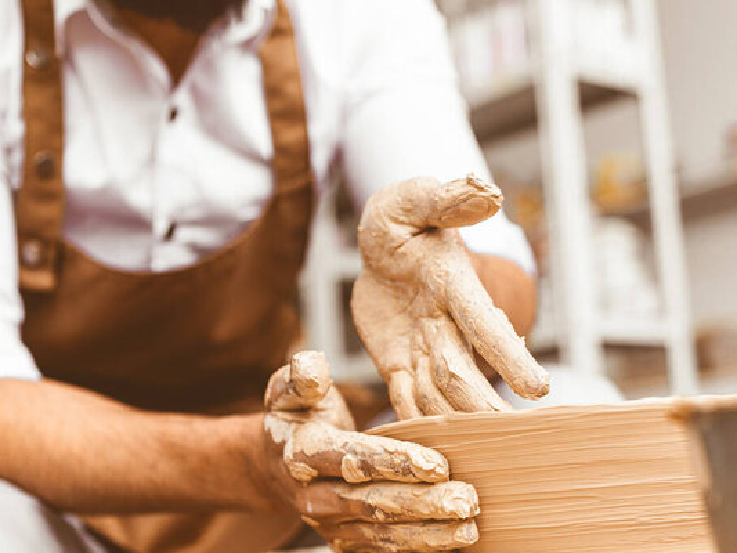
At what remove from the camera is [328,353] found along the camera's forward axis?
2.63 meters

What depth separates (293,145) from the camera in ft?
3.58

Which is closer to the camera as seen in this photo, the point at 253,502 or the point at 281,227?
the point at 253,502

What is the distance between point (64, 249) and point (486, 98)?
1.58 metres

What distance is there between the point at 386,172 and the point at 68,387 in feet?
1.42

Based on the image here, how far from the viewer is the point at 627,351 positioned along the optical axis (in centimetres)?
228

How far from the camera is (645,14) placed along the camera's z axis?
2.23m

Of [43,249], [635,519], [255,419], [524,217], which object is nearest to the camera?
[635,519]

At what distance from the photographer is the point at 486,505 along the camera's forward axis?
0.52 metres

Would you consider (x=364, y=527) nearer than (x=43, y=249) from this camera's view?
Yes

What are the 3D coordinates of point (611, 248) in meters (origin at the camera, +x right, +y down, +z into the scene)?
(0.61, -0.07, 2.13)

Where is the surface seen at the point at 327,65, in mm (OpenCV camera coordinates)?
(-54, -276, 1109)

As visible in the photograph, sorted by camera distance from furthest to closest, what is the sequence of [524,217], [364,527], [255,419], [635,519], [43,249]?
1. [524,217]
2. [43,249]
3. [255,419]
4. [364,527]
5. [635,519]

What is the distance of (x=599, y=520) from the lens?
1.60 ft

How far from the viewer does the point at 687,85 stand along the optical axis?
2599 millimetres

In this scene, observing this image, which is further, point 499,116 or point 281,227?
point 499,116

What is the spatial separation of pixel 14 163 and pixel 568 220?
4.41 feet

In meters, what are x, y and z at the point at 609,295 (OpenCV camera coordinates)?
(0.60, 0.05, 2.11)

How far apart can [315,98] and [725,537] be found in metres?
0.84

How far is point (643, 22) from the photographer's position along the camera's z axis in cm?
222

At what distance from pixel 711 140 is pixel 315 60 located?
5.82ft

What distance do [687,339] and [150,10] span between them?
5.37 feet

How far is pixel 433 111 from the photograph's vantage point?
40.5 inches
